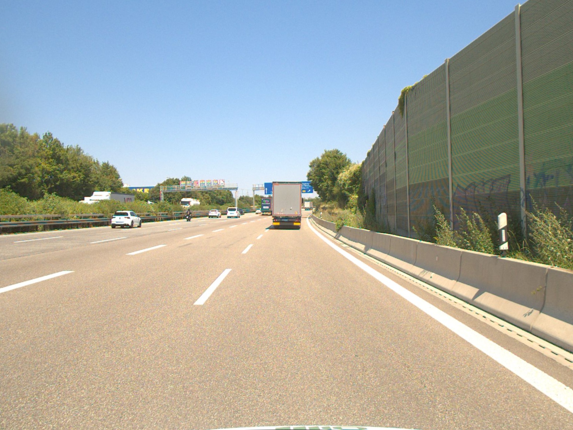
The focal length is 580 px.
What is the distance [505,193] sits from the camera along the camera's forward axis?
12.4 m

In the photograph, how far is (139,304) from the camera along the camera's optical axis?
385 inches

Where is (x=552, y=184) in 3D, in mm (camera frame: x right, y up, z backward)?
(4900, 541, -10598)

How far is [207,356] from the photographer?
6.25 metres

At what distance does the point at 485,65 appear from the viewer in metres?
13.2

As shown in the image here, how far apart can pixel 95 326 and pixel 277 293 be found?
12.9ft

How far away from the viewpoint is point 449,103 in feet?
50.6

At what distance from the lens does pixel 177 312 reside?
353 inches

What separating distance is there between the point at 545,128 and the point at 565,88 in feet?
2.58

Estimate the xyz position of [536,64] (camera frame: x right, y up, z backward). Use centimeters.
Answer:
(476, 273, -1096)

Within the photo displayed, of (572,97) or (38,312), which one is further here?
(572,97)

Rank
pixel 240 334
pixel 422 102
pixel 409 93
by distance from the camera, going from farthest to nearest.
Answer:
pixel 409 93 → pixel 422 102 → pixel 240 334

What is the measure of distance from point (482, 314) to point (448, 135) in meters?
7.84

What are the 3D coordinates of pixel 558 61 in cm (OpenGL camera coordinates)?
(473, 254, -1001)

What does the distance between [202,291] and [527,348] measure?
20.8ft

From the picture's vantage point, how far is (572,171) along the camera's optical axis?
32.5 feet

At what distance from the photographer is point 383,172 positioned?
29.5 metres

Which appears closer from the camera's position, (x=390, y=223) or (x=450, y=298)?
(x=450, y=298)

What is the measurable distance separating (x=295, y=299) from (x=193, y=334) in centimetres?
320

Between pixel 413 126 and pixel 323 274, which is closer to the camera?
pixel 323 274

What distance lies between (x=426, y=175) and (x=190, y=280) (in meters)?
8.27

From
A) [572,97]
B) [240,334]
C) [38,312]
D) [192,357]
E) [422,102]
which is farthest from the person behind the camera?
[422,102]

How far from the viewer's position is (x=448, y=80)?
15.5m
